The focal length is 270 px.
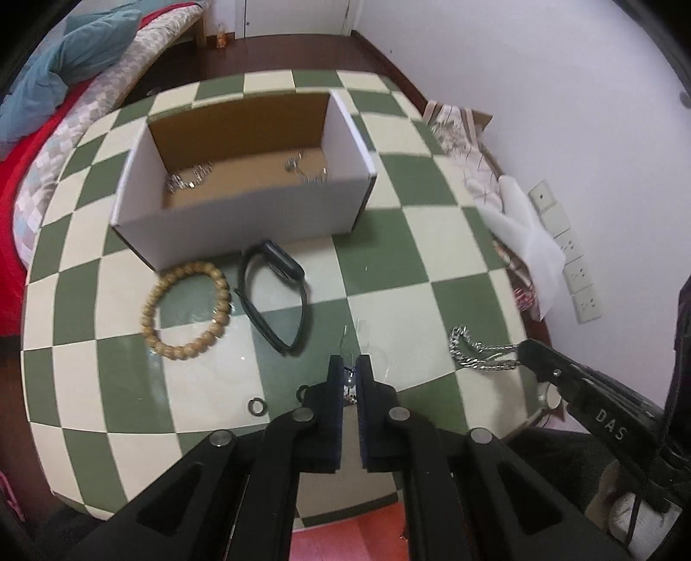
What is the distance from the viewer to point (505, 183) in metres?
0.585

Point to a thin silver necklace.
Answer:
(351, 382)

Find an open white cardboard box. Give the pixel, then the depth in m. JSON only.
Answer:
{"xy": [242, 216], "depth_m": 0.160}

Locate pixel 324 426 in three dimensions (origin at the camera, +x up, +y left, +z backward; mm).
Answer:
(-40, 7, -72)

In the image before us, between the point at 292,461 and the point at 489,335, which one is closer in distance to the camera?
the point at 292,461

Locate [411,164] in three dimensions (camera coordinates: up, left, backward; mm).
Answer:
(149, -74, -275)

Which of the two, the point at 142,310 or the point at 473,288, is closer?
the point at 142,310

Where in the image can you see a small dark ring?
(257, 406)

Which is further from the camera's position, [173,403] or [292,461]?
[173,403]

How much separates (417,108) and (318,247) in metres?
1.304

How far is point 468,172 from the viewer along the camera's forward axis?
2.069ft

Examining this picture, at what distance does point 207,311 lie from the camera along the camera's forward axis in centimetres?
18.1

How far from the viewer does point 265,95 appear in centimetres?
17.6

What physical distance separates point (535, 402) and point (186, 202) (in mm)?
401

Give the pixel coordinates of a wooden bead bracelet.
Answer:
(186, 311)

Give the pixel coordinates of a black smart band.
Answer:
(277, 294)

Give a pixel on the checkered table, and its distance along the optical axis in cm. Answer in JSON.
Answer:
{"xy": [389, 268], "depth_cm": 22.2}

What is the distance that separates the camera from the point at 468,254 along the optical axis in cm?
24.7

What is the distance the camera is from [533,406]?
0.208m

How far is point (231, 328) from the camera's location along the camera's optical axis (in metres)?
0.180

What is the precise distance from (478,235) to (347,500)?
0.923ft

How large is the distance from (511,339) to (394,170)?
0.711ft

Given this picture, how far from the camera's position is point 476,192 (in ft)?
1.996
